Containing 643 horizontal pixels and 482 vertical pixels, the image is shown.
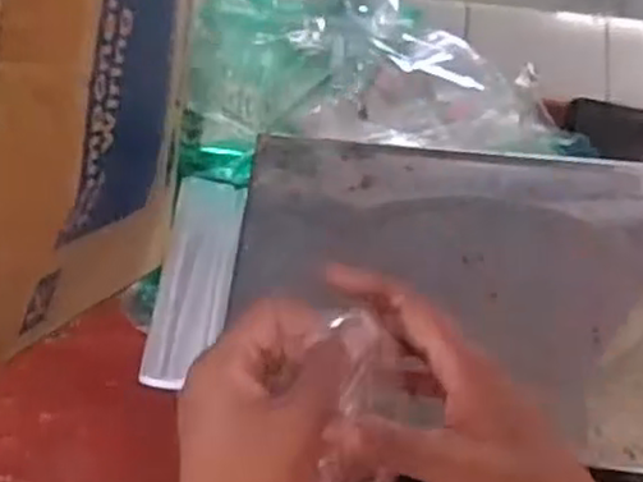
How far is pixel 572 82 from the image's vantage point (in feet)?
4.143

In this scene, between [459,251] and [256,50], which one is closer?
[459,251]

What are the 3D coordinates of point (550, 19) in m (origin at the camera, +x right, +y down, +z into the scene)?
(0.347, -0.335, 1.326)

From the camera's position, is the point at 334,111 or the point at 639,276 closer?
the point at 639,276

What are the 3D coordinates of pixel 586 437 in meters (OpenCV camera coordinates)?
(0.175, 0.130, 0.563)

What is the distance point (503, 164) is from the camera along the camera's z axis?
2.046 ft

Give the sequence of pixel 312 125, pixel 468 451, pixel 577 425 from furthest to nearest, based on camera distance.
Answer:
pixel 312 125 > pixel 577 425 > pixel 468 451

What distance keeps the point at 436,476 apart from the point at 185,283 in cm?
38.9

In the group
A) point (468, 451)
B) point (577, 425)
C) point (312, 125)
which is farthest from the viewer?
point (312, 125)

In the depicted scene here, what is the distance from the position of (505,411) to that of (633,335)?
259mm

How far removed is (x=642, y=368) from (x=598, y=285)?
0.063 m

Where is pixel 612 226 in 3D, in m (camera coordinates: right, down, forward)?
(0.203, -0.010, 0.600)

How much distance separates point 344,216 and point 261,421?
30.3 cm

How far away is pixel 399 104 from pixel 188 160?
19.0 centimetres

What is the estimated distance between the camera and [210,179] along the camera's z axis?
74.8 cm

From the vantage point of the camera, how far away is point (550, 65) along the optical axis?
4.217 ft

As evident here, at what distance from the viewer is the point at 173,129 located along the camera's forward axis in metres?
0.664

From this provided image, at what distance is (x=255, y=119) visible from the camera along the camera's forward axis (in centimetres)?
75.2

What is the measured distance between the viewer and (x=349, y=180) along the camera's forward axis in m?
0.629

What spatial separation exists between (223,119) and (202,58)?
0.058 meters

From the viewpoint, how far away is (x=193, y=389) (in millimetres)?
359

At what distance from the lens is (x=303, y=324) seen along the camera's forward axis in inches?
15.09
